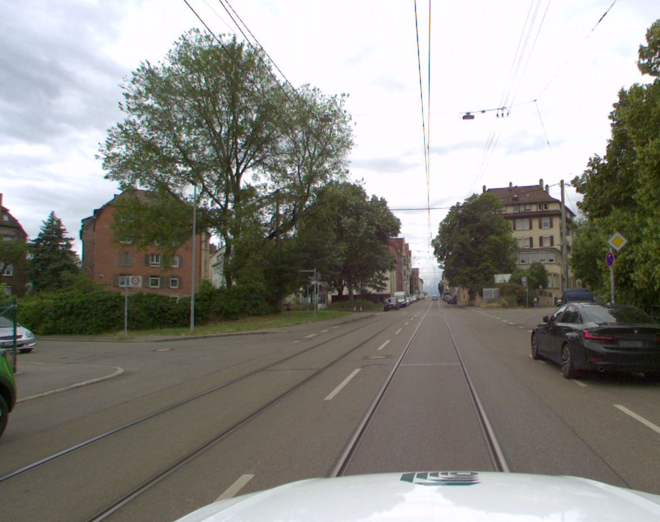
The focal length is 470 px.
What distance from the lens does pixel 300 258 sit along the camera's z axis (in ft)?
112

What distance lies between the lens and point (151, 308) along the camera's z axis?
102 ft

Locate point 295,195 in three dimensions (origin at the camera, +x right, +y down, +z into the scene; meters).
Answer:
(-1.85, -4.01, 31.30)

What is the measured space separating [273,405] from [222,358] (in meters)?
7.01

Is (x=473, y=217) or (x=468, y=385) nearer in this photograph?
(x=468, y=385)

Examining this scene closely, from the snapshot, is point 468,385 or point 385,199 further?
point 385,199

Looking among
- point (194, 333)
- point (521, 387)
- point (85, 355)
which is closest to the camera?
point (521, 387)

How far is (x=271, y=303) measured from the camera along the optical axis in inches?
1456

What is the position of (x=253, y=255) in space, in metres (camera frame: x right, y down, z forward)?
(-4.95, -0.30, 35.07)

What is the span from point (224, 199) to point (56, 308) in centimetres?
1216

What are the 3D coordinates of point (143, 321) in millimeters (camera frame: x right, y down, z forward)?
(-10587, 3620, 30988)

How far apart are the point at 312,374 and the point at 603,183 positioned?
18.4m

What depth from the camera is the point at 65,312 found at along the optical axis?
32934 millimetres

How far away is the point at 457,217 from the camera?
235 ft

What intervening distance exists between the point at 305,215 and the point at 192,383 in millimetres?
25818

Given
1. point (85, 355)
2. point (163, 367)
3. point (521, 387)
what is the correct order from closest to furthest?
point (521, 387)
point (163, 367)
point (85, 355)

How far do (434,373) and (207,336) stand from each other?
16624 millimetres

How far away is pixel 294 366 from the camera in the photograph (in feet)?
36.8

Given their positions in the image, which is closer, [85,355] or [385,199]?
[85,355]

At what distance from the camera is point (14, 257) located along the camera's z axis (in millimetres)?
64001

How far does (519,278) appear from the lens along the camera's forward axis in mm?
62994

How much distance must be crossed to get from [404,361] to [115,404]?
561 centimetres

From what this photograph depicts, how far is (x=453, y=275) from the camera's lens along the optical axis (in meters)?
72.2
